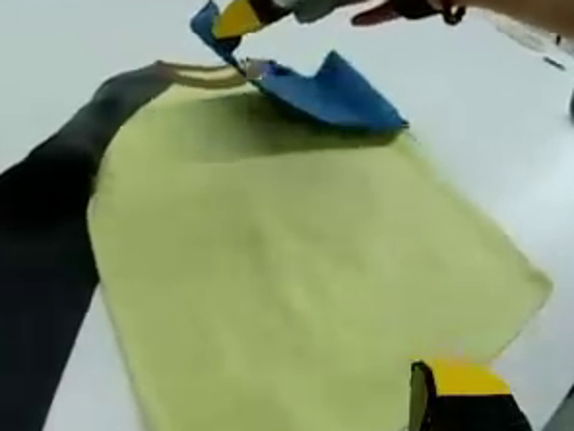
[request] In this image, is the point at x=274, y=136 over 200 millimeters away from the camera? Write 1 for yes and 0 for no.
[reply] 1
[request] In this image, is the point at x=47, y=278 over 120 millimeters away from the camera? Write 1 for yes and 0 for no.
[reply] 1
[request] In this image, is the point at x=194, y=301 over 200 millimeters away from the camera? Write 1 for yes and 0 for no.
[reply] 1
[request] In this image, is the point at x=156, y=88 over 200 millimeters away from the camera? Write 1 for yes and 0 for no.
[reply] 1
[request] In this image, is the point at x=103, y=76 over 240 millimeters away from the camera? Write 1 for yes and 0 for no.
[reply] 1
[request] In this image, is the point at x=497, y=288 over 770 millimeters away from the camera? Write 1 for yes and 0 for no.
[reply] 0
